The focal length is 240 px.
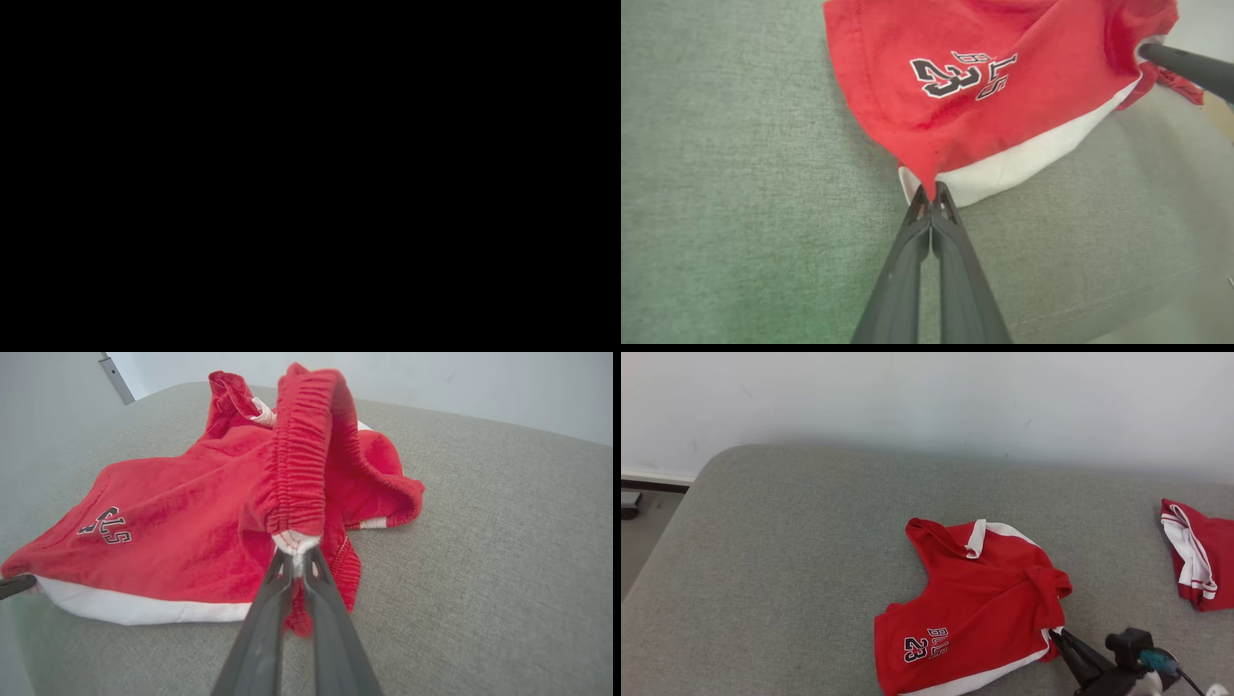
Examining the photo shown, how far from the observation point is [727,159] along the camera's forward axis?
9.8cm

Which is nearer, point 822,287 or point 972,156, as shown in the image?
point 822,287

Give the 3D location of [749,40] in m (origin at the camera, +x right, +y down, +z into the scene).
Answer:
(-0.098, -0.072, 0.126)

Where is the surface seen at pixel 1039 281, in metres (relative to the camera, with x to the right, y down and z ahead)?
(0.064, 0.063, 0.129)

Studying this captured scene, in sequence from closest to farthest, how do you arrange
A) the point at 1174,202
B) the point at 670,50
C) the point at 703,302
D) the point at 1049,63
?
1. the point at 703,302
2. the point at 670,50
3. the point at 1049,63
4. the point at 1174,202

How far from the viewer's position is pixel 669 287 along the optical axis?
7.5cm

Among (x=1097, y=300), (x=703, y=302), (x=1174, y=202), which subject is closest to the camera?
(x=703, y=302)

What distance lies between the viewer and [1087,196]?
0.544ft

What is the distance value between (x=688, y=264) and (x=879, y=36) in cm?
14.6

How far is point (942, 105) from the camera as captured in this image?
0.451ft

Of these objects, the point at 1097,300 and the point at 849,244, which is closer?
the point at 849,244

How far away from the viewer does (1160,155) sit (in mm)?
228

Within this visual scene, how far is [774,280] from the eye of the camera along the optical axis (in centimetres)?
8.8

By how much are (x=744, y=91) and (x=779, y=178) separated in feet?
0.16

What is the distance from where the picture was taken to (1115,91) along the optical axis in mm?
204

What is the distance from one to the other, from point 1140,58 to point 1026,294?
227 mm

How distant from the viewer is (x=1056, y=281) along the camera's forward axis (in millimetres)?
133

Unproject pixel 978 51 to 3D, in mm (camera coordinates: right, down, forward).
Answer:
(36, -88, 172)

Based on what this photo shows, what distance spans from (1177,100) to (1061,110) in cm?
37.0

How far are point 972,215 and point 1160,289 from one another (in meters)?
0.17

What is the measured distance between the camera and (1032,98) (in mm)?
167

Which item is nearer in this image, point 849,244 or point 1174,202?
point 849,244

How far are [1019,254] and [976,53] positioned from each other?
0.456 ft
